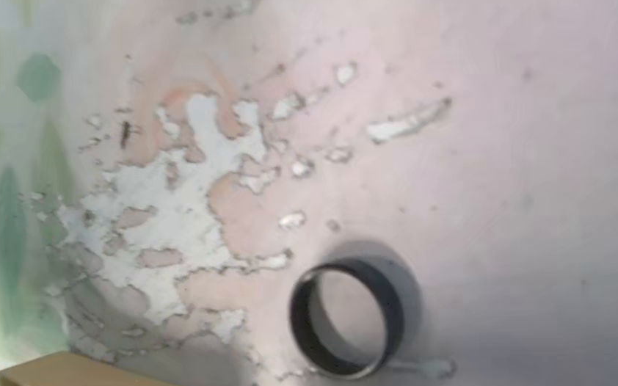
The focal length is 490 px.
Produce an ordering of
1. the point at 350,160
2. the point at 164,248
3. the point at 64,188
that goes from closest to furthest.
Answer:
the point at 350,160
the point at 164,248
the point at 64,188

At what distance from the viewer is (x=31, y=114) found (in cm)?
16.6

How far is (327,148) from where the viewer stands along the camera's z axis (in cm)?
11.1

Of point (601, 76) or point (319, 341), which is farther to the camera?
point (319, 341)

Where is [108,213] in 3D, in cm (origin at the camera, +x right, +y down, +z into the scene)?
(-6.4, 0.6, 14.9)

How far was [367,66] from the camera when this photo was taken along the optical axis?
0.106m

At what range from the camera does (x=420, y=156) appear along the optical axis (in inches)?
4.03

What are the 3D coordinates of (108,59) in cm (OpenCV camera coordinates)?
(-6.1, -3.8, 14.4)

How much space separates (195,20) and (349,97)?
4.7 centimetres

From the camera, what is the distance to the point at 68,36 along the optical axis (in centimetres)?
15.3

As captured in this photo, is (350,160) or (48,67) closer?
(350,160)

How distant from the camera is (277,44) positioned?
0.380 feet

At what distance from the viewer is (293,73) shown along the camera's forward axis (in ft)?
0.375

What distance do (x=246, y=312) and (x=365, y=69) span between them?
61mm

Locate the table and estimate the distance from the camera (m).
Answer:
(569,35), 0.091 m

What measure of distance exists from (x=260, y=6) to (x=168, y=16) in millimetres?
30

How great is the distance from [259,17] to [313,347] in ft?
0.236

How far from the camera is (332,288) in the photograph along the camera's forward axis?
0.113 meters
